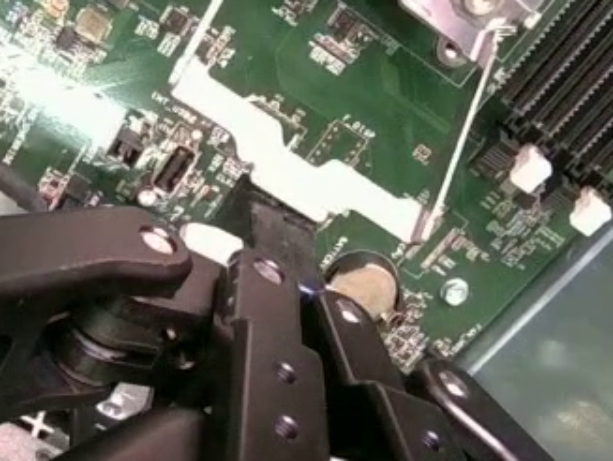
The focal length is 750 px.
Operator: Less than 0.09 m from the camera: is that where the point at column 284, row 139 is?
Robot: No.
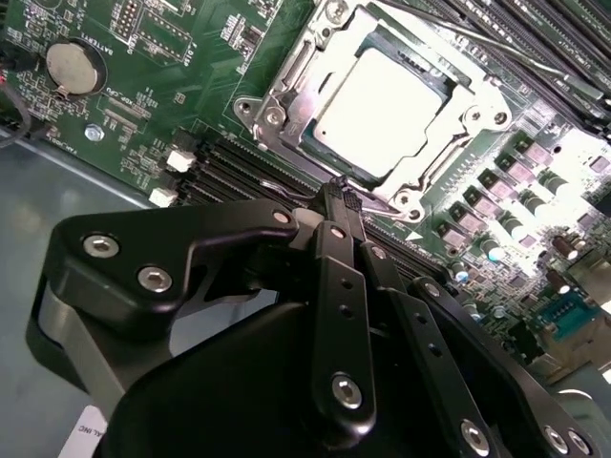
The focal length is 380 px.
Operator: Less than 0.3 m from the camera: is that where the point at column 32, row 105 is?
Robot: Yes.
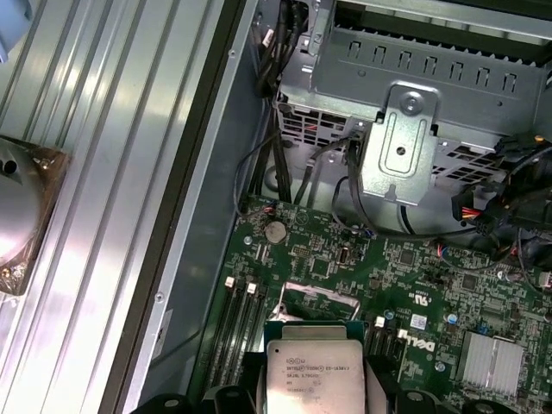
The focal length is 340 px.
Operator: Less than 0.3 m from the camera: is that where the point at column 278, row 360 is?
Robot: Yes.
